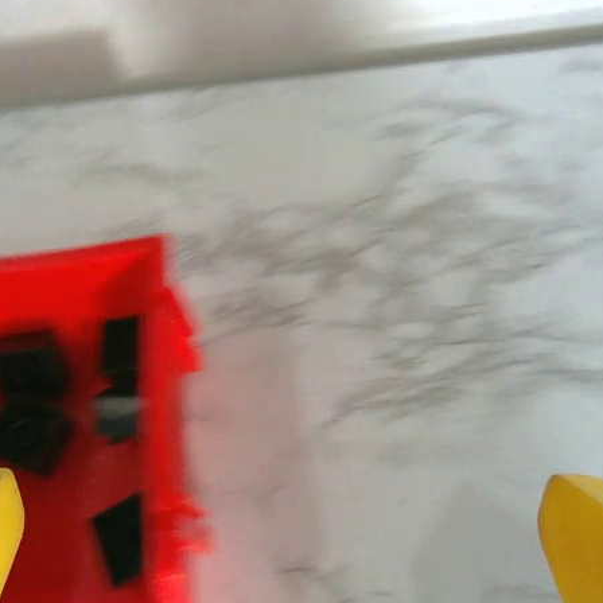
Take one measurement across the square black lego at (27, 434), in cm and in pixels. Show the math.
True span ≈ 3.2 cm
Opposite edges: (16, 466), (40, 402)
Span in pixels = sqrt((40 - 16)^2 + (466 - 402)^2) = 68 px
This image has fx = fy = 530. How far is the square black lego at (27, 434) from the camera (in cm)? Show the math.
Depth = focal length * true span / span in pixels = 530 * 3.2 / 68 = 24.9 cm
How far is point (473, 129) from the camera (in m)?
0.367
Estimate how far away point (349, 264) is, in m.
0.320
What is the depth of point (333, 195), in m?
0.347
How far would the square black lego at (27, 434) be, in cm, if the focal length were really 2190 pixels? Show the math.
Depth = focal length * true span / span in pixels = 2190 * 3.2 / 68 = 103.1 cm
